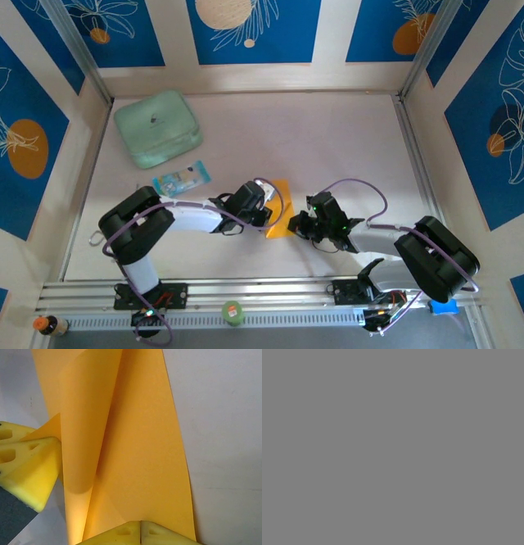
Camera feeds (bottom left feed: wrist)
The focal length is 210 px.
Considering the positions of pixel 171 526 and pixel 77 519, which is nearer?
pixel 171 526

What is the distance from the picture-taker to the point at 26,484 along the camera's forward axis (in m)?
0.108

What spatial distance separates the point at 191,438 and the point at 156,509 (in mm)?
35

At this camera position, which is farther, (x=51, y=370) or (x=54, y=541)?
(x=54, y=541)

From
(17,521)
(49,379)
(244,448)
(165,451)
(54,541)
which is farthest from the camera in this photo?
(54,541)

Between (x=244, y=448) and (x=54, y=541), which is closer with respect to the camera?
(x=244, y=448)

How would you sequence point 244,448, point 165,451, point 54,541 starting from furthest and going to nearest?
point 54,541 > point 165,451 > point 244,448

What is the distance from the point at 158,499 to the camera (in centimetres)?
8.5

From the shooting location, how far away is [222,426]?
6.2 cm

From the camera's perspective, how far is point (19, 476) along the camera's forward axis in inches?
4.11

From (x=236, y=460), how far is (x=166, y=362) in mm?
39

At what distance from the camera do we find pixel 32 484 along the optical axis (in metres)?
0.111

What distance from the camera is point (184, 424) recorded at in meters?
0.071

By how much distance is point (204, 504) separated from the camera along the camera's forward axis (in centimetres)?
7.0

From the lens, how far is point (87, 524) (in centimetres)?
13.4

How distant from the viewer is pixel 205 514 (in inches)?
2.77

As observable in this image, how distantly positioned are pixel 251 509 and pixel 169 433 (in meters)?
0.035

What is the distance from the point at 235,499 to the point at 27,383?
167 mm

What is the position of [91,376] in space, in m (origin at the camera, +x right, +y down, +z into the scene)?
(-0.014, -0.026, 0.080)

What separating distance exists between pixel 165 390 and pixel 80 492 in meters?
0.068

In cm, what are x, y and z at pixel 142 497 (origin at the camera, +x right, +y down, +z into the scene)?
(0.5, 2.2, 9.1)

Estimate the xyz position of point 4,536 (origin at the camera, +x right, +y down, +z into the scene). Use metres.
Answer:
(-0.072, 0.051, 0.120)
